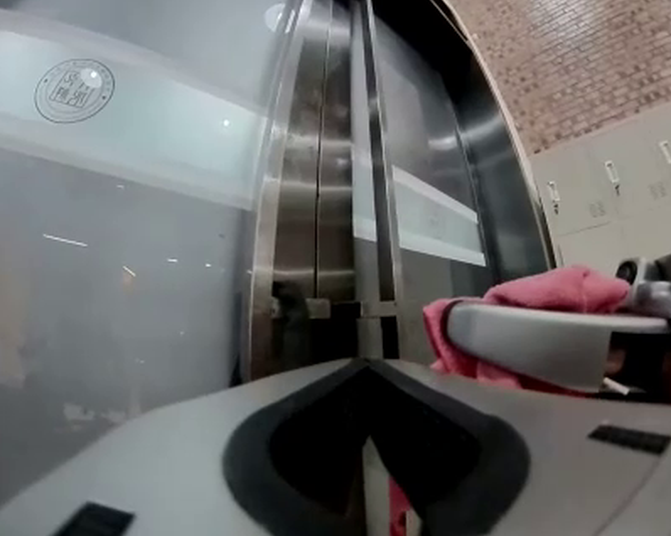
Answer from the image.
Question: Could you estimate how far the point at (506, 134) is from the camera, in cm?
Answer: 91.9 centimeters

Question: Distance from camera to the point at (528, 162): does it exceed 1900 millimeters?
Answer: nope

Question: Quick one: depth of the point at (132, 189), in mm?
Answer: 281 millimeters

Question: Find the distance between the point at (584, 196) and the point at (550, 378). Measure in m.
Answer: 1.231 meters

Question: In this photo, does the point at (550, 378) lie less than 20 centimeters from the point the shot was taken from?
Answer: yep

